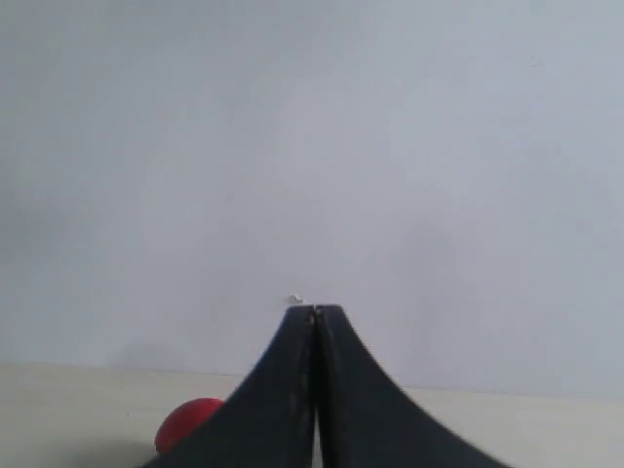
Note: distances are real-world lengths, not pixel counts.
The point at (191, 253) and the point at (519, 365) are 57.0cm apart.
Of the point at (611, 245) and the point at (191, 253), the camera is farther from the point at (611, 245).
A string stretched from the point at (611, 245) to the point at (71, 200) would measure 83.3cm.
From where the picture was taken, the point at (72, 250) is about 64.6cm away.
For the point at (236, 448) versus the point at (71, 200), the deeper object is the point at (71, 200).
